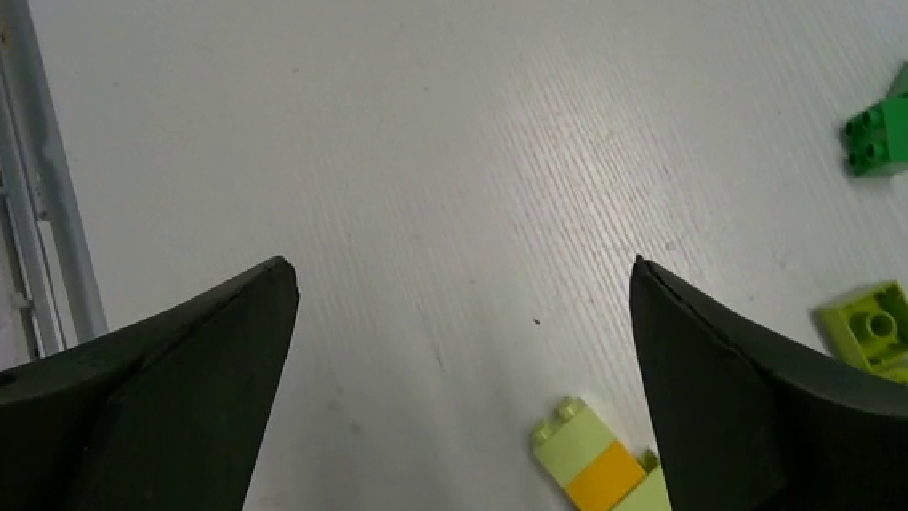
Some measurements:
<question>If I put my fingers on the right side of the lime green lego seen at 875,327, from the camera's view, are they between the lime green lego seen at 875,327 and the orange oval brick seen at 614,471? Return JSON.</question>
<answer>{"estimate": "no"}</answer>
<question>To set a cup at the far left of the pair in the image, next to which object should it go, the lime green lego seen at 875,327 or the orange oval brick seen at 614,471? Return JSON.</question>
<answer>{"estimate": "the orange oval brick"}</answer>
